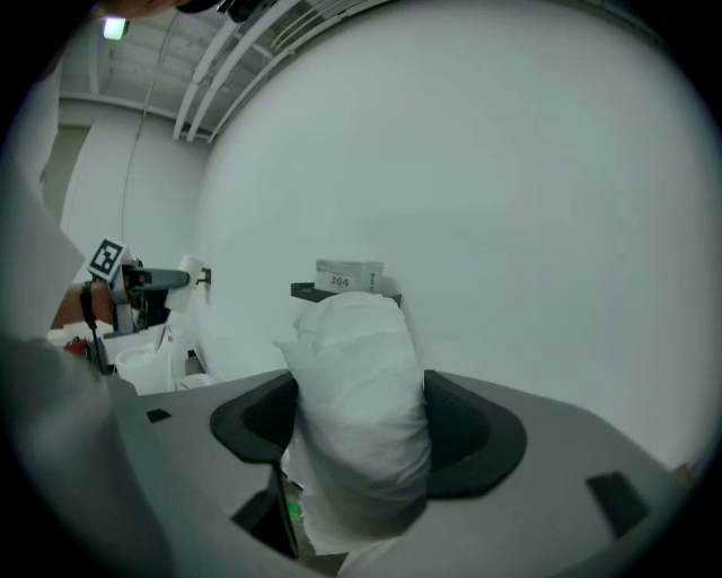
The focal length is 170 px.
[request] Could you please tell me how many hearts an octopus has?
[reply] Three hearts.
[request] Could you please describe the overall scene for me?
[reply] This is a fisheye view of an indoor space with a large plain wall and exposed pipes overhead. A grey gripper in the foreground clasps a white, wrinkled item, and behind it a printed packet rests on a dark ledge. On the left, a device with a black-and-white square marker is next to a white roll by the wall.
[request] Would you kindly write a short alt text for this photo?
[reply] A wide-angle view from a gripper grasping a crumpled white item in front of a plain pale wall.
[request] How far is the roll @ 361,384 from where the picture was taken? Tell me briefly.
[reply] Somewhere near 2.7 inches.
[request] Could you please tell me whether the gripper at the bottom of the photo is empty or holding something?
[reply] It is holding something white and wrinkled between its dark jaws.
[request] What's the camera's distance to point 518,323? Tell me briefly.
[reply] Roughly 7.3 inches.
